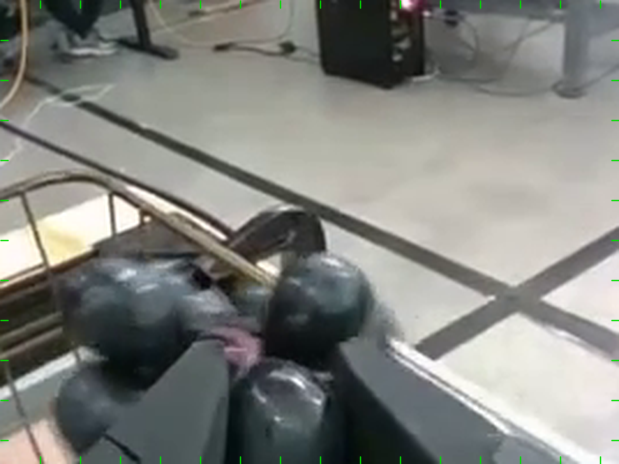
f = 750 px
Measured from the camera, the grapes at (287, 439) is 0.09 m away.
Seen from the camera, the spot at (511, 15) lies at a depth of 3.36 m.
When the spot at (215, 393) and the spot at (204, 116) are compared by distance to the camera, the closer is the spot at (215, 393).
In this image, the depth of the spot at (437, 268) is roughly 1.98 m.
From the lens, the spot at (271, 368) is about 0.10 m away.
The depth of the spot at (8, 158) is 2.90 m.
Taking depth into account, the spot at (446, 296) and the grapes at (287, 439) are 1.80 m apart.
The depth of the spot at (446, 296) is 1.86 m.
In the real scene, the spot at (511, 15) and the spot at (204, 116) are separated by 1.39 m, point to point.
